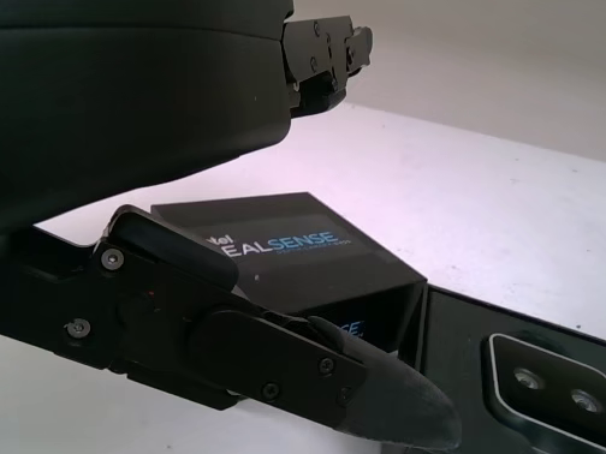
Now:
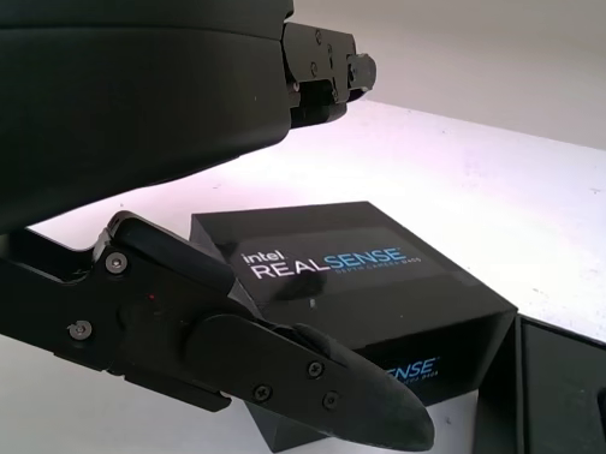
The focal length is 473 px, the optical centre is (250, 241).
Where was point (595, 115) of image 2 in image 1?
[515, 113]
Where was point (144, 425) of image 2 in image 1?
[113, 386]
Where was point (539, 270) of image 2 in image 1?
[457, 250]
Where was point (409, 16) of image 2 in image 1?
[351, 17]
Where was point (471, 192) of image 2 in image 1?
[404, 182]
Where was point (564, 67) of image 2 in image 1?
[488, 69]
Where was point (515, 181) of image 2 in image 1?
[443, 172]
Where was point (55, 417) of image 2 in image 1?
[33, 381]
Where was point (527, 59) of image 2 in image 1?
[456, 60]
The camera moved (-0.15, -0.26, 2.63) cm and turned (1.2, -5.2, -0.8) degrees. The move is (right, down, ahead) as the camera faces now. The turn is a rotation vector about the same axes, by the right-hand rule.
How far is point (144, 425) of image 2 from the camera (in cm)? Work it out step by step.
Same point in image 1: (113, 386)
Lens distortion: small
Corrected for the turn = (113, 386) rotated by (-1.2, 5.2, 0.8) degrees = (156, 392)
Disparity in y = 392 − 425 = -33 px
Pixels from centre = 392 − 241 = 151 px
Depth = (focal length × move down − pixels from centre × move ahead) ÷ disparity = (473 × (-0.26) − 151 × 2.63) ÷ (-33) = (-122.98 − 397.13) ÷ (-33) = -520.11 ÷ (-33) = 15.8 cm
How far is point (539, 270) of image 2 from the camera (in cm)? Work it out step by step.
Same point in image 1: (457, 250)
Lens distortion: small
Corrected for the turn = (457, 250) rotated by (-1.2, 5.2, 0.8) degrees = (510, 264)
Disparity in x = 510 − 539 = -29 px
Pixels from centre = 510 − 250 = 260 px
Depth = (focal length × move right − pixels from centre × move ahead) ÷ disparity = (473 × (-0.15) − 260 × 2.63) ÷ (-29) = (-70.95 − 683.8) ÷ (-29) = -754.75 ÷ (-29) = 26.0 cm
